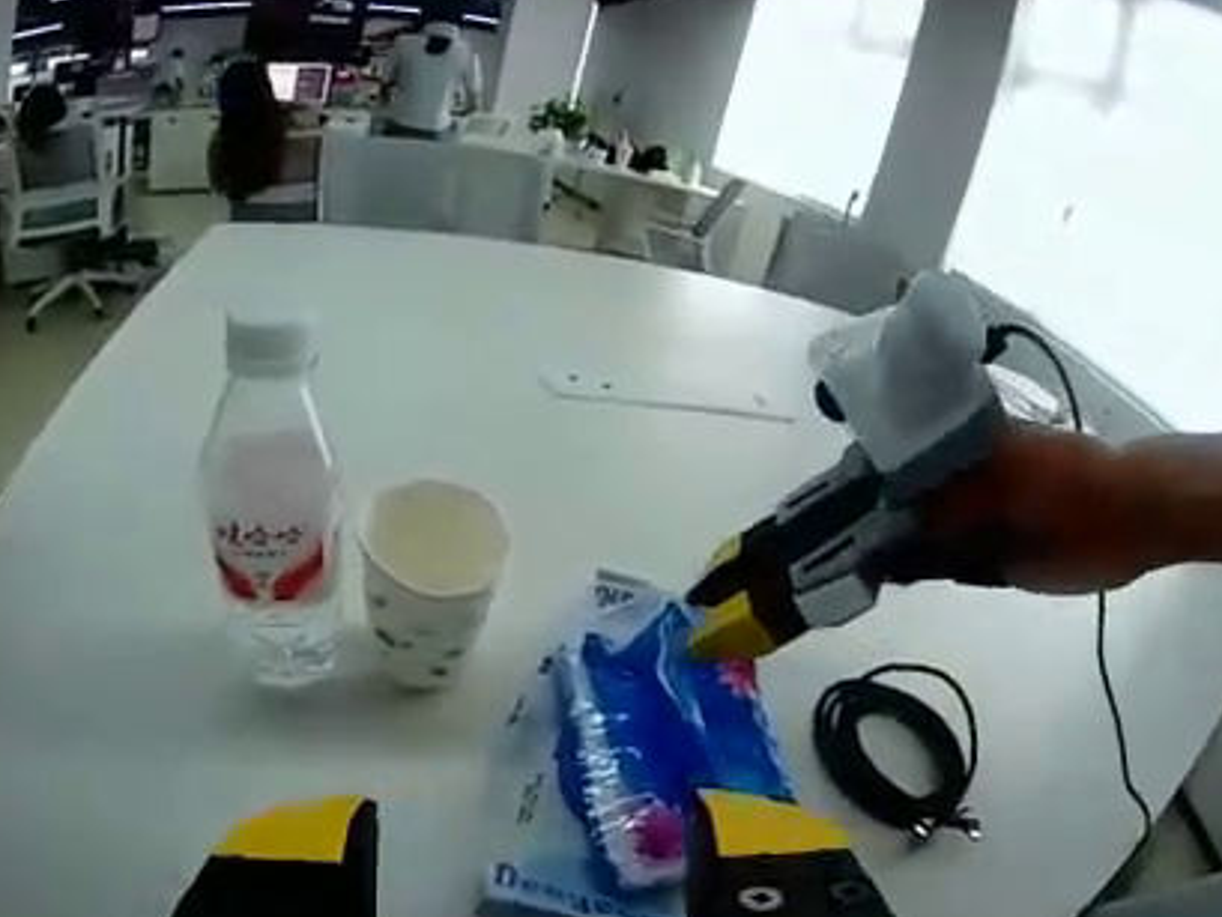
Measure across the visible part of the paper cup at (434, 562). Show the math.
True size ≈ 9.7 cm
Edges: (434, 482), (434, 688)
Apparent size = 688 - 482 = 206 px
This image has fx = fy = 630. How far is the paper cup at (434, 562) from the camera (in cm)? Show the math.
Distance = focal length · true size / apparent size = 630 · 9.7 / 206 = 29.7 cm
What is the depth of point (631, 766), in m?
0.258
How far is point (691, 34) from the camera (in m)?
3.975
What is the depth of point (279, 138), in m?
1.907
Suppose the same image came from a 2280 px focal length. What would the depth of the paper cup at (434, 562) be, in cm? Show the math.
Distance = focal length · true size / apparent size = 2280 · 9.7 / 206 = 107.4 cm
